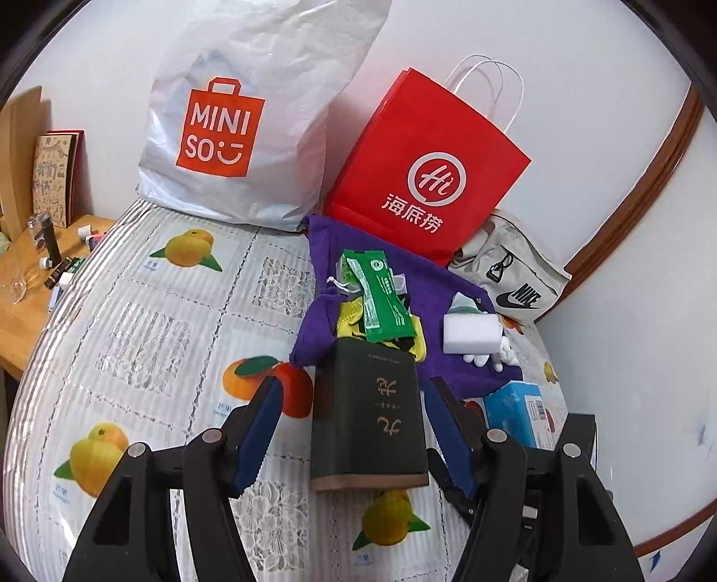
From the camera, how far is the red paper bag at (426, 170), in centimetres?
33.1 centimetres.
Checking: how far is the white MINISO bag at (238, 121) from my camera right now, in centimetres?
19.5 centimetres.
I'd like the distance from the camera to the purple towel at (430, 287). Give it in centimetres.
45.1 centimetres.
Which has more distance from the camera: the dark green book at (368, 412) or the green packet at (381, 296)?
The green packet.
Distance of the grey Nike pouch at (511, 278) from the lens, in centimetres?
47.2 centimetres.
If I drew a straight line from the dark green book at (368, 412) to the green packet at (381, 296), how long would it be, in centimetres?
14.4 centimetres.
